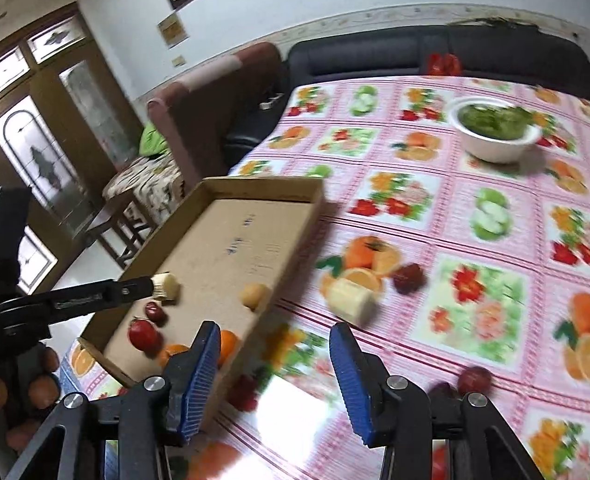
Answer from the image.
Roughly how much farther back than the spot at column 288, row 272 is the spot at column 62, row 227? Use a full sentence.
=> Seen from the camera, the spot at column 62, row 227 lies further off than the spot at column 288, row 272 by about 198.6 centimeters.
The spot at column 493, row 371 — depth? Use a full sentence.
=> The spot at column 493, row 371 lies at roughly 16.3 centimeters from the camera.
By how much does the camera's distance to the spot at column 393, row 281 exceed its distance to the spot at column 115, row 421? Use a full sentence.
=> Depth-wise, the spot at column 393, row 281 exceeds the spot at column 115, row 421 by 18.7 centimeters.
In this picture, how far from the camera is the spot at column 498, row 235? Use a full sentence.
=> From where the picture was taken, the spot at column 498, row 235 is about 24.6 centimeters away.
For this image, determine the depth of the spot at column 450, row 266. Use a full sentence.
=> In this image, the depth of the spot at column 450, row 266 is roughly 24.5 centimeters.
what is distance between the spot at column 450, row 266 and the spot at column 62, row 227
Use a full sentence.
=> The distance separating the spot at column 450, row 266 and the spot at column 62, row 227 is roughly 325.8 centimeters.
Find the real distance, not the image one, between the spot at column 498, row 235 and the spot at column 115, row 421. Use a full sentence.
=> Between the spot at column 498, row 235 and the spot at column 115, row 421, the distance is 33.1 centimeters.
